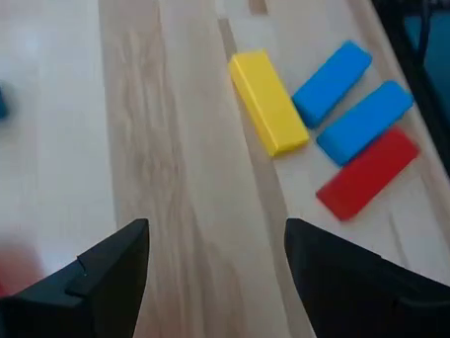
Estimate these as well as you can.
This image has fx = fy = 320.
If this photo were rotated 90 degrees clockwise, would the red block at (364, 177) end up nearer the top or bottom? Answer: bottom
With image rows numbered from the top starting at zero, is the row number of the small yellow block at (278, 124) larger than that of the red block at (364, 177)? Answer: no
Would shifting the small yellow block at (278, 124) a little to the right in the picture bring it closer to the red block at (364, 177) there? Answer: yes
